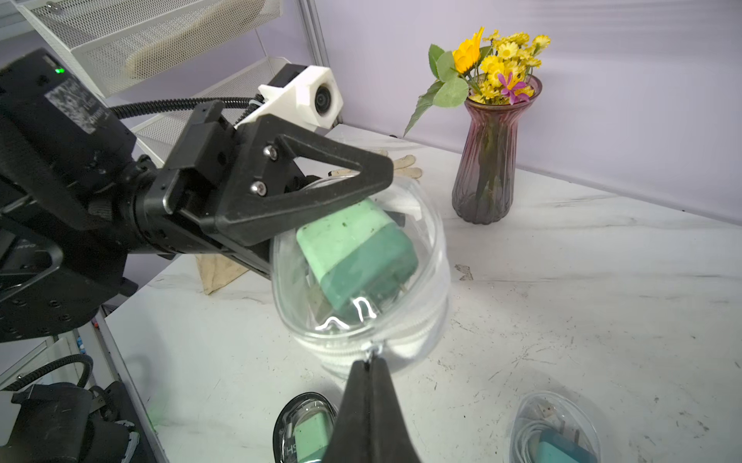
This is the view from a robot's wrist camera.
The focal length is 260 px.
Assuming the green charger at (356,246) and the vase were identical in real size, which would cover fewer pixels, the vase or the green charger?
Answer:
the vase
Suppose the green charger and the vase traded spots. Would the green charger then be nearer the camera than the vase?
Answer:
no
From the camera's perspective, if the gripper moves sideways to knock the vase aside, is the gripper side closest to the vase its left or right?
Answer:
right
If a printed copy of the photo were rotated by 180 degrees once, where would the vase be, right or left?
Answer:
left
